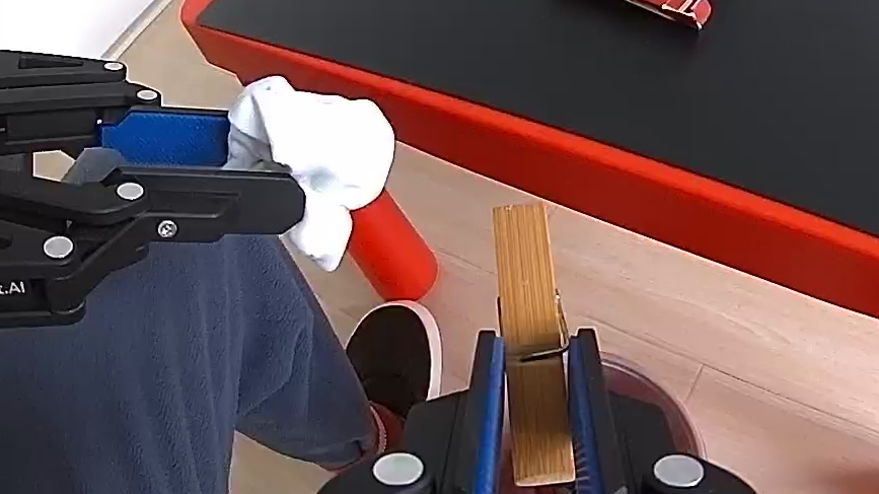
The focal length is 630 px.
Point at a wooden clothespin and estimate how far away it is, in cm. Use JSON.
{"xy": [527, 293], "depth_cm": 12.9}
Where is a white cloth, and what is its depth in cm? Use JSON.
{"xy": [336, 147], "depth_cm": 15.6}
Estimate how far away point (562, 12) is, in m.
0.307
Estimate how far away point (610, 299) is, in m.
0.725
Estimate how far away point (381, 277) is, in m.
0.714
